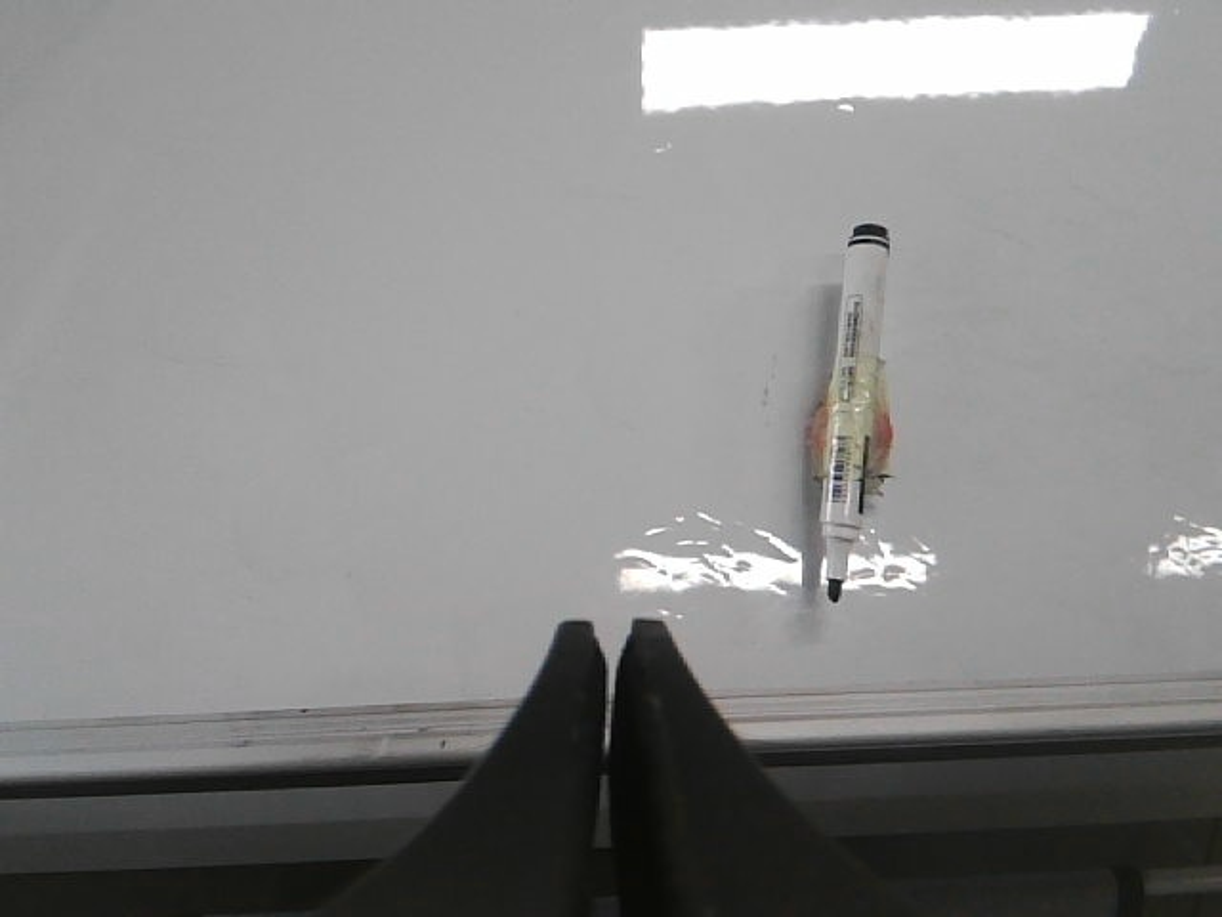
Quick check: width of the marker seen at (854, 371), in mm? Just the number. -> 16
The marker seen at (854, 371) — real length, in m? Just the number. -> 0.138
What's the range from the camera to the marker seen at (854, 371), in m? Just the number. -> 0.341
